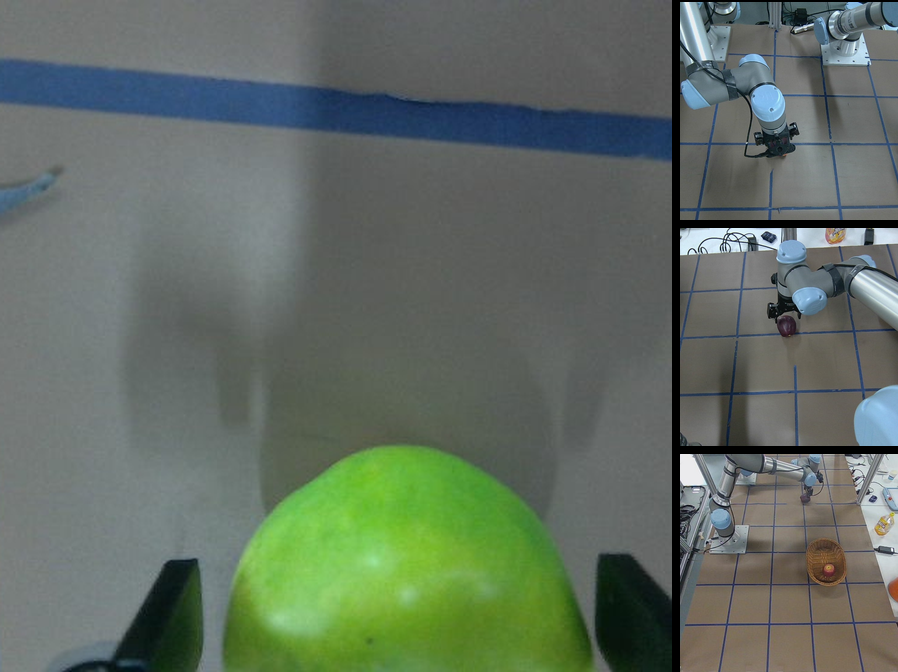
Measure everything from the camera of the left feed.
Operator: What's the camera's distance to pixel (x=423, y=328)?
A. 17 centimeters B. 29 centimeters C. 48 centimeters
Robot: A. 17 centimeters
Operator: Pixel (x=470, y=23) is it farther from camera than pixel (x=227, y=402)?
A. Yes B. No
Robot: B. No
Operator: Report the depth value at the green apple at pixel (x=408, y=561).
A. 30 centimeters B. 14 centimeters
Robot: B. 14 centimeters
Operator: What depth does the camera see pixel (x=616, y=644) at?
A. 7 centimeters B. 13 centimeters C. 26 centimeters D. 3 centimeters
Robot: B. 13 centimeters
